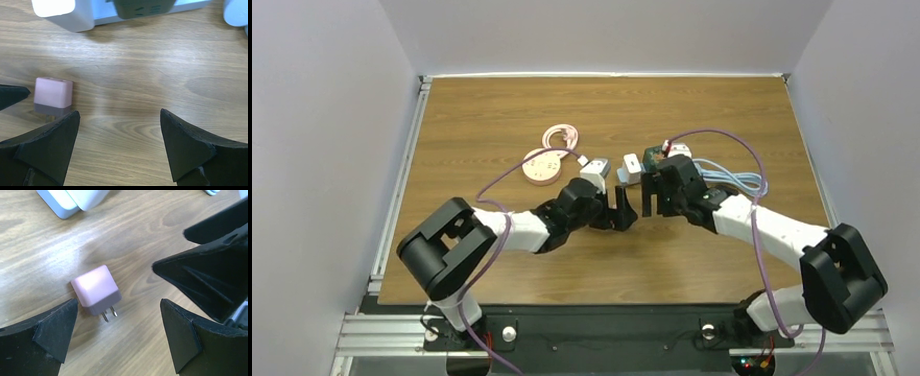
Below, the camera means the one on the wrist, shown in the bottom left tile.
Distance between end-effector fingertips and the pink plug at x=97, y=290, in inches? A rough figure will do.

Around 1 inch.

